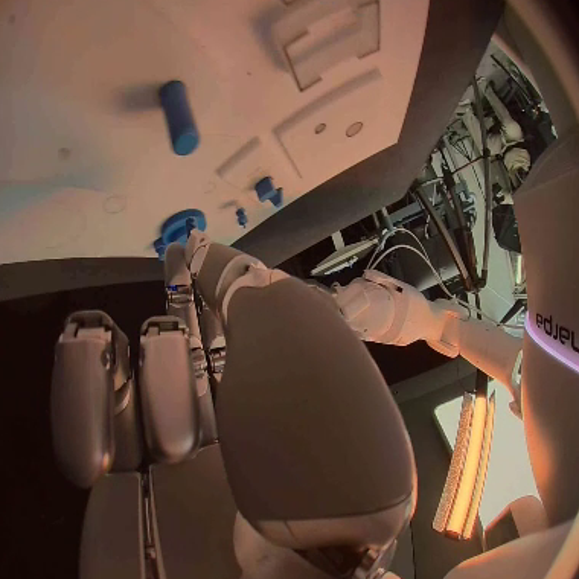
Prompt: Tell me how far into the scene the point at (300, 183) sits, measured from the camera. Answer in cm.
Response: 30.1 centimeters

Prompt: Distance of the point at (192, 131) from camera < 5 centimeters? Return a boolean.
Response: False

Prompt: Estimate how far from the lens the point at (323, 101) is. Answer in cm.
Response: 16.5 centimeters

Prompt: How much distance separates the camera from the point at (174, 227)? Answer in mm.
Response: 225 millimeters

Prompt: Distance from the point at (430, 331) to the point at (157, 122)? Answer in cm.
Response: 58.0 centimeters

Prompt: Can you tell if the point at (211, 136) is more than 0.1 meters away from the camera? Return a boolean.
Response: True

